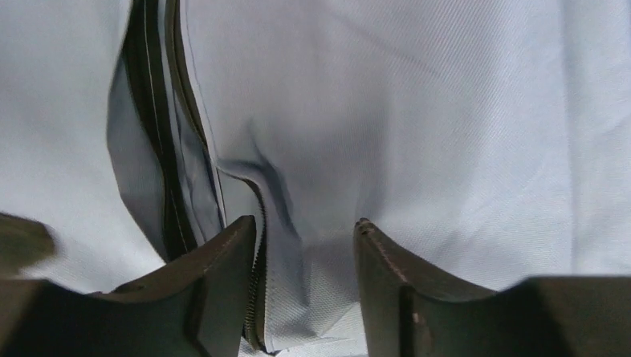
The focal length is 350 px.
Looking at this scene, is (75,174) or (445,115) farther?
(75,174)

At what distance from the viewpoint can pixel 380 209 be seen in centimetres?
17.3

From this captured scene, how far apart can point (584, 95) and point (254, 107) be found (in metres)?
0.150

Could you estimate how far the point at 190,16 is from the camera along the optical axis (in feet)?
0.505

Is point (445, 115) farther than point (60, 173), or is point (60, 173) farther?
point (60, 173)

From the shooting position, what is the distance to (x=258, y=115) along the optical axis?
166 mm

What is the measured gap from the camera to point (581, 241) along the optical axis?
169 millimetres

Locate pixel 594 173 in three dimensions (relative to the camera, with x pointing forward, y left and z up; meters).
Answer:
(0.163, -0.130, 0.002)

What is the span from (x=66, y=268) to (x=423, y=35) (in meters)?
0.230

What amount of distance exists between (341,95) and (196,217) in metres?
0.098

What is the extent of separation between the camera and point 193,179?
6.96 inches

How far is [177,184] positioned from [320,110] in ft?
0.274

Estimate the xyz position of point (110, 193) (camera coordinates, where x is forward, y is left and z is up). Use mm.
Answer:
(193, 116, -9)

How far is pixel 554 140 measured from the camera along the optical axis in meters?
0.161

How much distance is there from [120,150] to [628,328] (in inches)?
7.87

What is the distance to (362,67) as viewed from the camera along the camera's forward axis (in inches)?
6.28

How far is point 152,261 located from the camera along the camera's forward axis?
196 mm

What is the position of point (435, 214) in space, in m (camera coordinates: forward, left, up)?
(0.170, -0.059, -0.018)

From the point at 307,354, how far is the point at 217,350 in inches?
4.74

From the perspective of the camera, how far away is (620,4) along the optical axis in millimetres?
149
